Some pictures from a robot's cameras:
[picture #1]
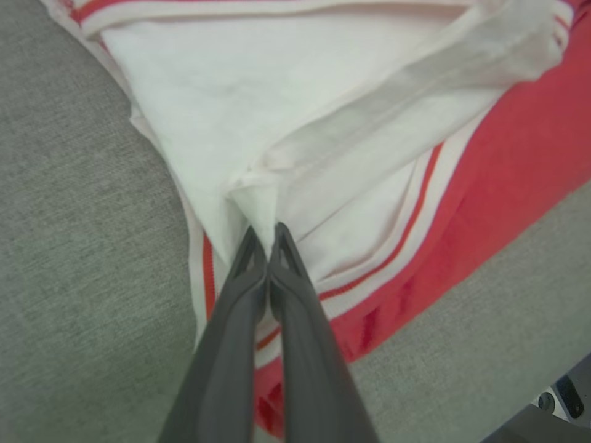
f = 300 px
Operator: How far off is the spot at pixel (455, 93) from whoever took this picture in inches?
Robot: About 4.7 in.
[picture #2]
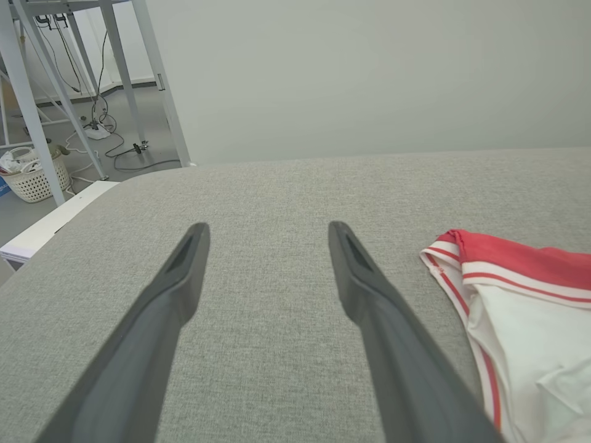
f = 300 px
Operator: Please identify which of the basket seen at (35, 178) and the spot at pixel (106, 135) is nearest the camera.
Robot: The basket seen at (35, 178).
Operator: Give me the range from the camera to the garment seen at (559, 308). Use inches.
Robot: About 7.8 in.
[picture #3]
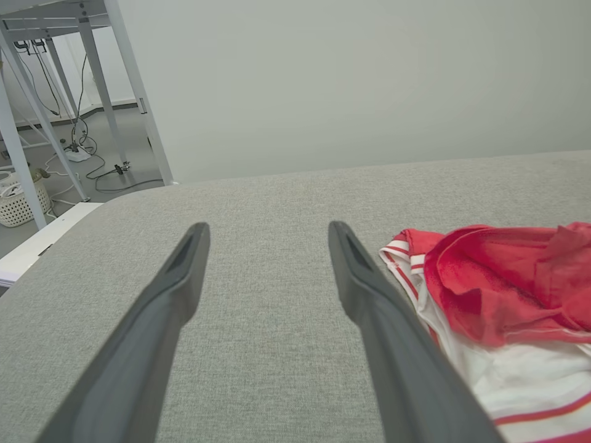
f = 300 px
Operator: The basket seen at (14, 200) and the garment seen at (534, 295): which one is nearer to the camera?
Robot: The garment.
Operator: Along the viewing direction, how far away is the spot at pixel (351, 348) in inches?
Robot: About 8.7 in.
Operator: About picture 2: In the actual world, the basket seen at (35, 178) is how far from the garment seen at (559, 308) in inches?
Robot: About 61.0 in.
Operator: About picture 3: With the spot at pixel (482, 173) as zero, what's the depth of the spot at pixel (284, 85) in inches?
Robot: About 7.6 in.
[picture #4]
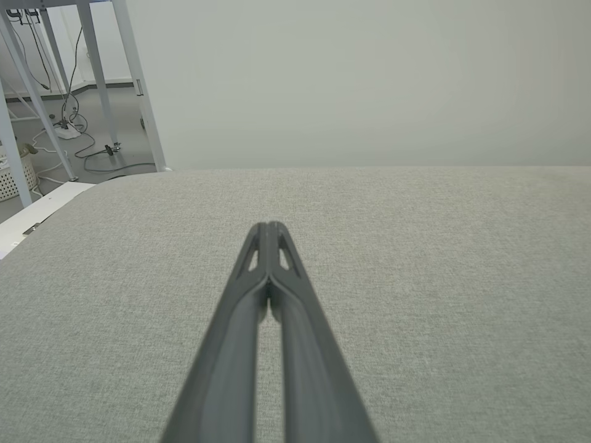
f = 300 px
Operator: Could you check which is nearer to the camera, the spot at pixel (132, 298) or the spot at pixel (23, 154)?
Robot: The spot at pixel (132, 298).
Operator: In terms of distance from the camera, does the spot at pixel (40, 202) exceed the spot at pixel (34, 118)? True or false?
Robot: False.
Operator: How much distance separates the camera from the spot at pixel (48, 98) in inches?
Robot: About 83.4 in.
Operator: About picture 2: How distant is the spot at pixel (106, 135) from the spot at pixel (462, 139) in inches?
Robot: About 74.1 in.
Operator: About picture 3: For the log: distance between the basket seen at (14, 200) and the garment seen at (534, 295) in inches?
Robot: About 61.7 in.
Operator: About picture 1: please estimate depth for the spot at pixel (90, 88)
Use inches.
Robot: About 3.7 in.
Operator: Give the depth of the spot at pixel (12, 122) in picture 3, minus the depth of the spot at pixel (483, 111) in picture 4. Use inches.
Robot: 6.2 in.
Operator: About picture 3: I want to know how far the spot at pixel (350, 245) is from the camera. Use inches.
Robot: About 3.7 in.
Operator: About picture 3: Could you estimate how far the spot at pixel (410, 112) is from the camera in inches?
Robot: About 25.2 in.
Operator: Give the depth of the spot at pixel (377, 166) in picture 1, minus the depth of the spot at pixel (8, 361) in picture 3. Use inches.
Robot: -4.3 in.
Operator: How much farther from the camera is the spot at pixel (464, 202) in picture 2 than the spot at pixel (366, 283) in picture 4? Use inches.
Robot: 1.7 in.
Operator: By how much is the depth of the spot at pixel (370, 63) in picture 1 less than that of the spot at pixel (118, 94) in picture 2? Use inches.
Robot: 92.7 in.
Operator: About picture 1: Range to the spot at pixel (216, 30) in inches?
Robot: About 4.0 in.
